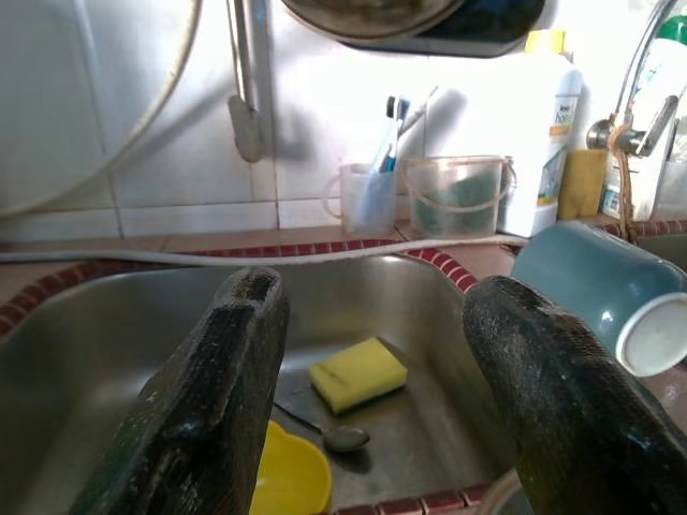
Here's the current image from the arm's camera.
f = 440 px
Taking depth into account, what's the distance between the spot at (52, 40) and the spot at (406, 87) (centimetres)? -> Going straight from the spot at (52, 40) to the spot at (406, 87) covers 37.8 centimetres.
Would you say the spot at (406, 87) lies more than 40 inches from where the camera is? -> no
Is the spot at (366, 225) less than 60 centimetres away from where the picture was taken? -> yes
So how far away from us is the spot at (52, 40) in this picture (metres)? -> The camera sees the spot at (52, 40) at a depth of 0.432 metres.
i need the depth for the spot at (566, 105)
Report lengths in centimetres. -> The z-distance from the camera to the spot at (566, 105) is 47.0 centimetres.
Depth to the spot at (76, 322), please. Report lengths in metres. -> The spot at (76, 322) appears at a camera distance of 0.412 metres.
